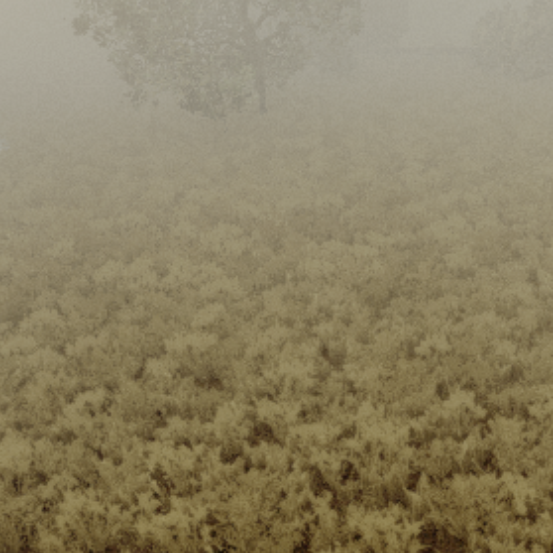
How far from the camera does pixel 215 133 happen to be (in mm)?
24739

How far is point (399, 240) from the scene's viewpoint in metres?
12.4

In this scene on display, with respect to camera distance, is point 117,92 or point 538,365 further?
point 117,92

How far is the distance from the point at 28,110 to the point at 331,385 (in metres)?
33.0

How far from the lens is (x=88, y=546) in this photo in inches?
222

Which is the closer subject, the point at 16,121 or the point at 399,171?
the point at 399,171

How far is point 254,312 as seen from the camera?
10.4 meters

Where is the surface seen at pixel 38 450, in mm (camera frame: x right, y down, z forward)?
(-2529, 1946, 7282)

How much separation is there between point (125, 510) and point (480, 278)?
6.67 metres

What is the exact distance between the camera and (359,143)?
797 inches

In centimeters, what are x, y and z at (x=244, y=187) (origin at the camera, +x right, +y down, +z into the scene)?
(-65, -212, 1691)

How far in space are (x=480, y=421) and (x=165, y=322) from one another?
18.2 feet

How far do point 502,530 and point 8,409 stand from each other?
20.9ft

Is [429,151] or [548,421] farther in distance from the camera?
[429,151]

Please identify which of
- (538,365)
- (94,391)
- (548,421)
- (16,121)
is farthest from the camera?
(16,121)

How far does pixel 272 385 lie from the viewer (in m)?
7.81

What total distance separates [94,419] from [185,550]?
8.43 ft

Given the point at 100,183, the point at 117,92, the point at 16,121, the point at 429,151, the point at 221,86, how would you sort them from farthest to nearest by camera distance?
the point at 117,92 > the point at 16,121 > the point at 221,86 > the point at 100,183 > the point at 429,151

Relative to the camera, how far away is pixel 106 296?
1095 cm

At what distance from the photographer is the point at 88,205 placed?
54.6ft
